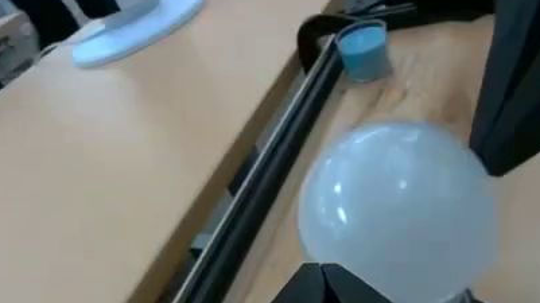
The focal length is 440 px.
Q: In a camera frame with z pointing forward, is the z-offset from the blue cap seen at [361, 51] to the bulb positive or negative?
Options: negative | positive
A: negative
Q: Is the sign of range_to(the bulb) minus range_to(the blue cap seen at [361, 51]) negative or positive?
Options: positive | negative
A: negative
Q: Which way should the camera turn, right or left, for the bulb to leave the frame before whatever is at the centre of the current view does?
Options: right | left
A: left
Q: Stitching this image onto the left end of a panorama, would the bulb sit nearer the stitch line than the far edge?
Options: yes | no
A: yes
